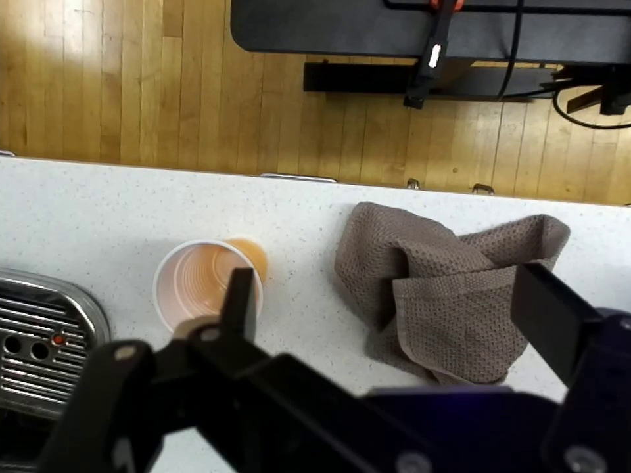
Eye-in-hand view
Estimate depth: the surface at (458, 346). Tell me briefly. Estimated at 0.46 meters.
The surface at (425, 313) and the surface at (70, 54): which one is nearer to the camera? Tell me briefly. Pretty sure it's the surface at (425, 313).
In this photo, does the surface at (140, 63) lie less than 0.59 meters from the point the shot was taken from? no
